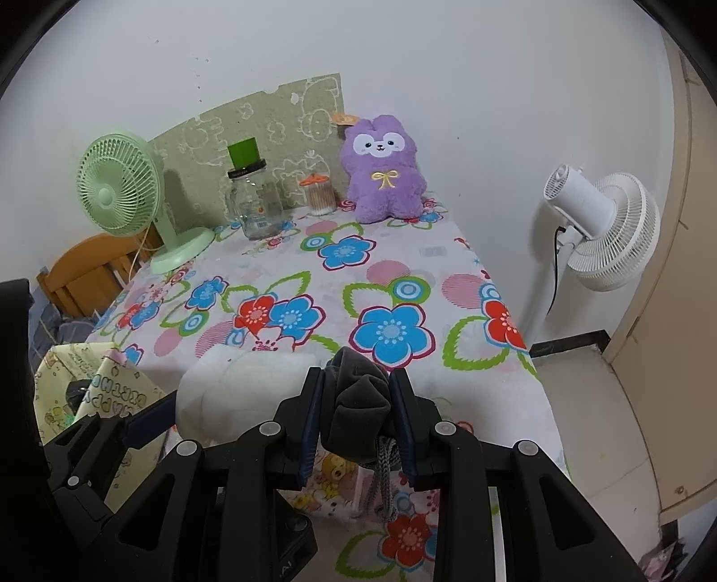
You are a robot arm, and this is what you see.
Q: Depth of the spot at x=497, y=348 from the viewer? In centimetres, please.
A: 22.9 centimetres.
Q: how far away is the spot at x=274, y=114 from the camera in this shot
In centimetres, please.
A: 45.0 centimetres.
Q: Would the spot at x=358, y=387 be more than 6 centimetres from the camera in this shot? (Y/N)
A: Y.
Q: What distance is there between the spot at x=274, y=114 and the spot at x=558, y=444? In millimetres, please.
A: 667 millimetres.
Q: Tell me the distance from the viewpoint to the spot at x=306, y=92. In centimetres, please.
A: 42.1 centimetres.
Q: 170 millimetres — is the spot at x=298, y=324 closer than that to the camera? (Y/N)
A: N.
